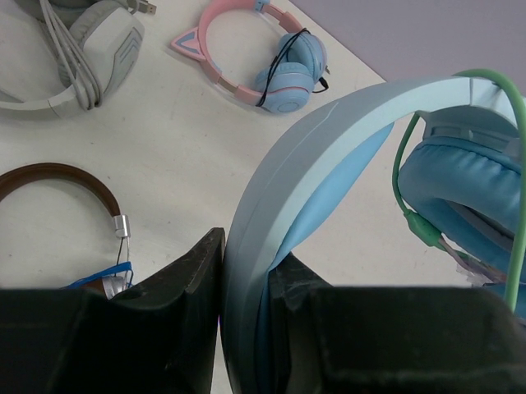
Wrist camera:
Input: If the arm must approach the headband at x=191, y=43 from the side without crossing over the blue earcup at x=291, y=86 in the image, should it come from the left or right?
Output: left
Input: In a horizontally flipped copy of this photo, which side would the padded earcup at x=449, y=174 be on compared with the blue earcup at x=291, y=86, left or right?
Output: left
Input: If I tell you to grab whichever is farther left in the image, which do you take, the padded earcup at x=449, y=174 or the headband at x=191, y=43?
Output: the headband
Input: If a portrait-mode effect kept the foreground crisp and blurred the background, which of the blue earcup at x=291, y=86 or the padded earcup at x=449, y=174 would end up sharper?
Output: the padded earcup
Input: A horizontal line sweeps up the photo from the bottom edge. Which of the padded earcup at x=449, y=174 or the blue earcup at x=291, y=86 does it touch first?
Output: the padded earcup
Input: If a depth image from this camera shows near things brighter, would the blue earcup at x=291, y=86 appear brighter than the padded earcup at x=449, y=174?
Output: no
